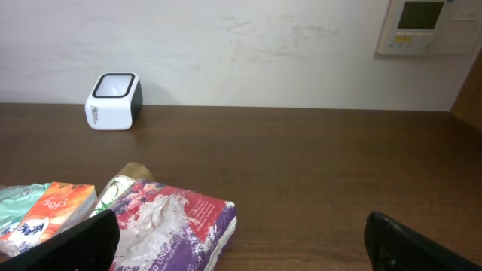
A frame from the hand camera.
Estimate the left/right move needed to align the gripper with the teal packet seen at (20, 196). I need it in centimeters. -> 25.3cm left
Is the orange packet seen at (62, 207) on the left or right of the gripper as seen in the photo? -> left
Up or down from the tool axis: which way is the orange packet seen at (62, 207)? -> down
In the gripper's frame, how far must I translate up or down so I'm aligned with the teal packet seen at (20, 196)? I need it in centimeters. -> 11.0cm down
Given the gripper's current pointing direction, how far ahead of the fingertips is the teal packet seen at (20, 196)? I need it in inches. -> 6.0in
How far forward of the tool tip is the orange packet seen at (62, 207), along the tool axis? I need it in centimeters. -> 11.9cm
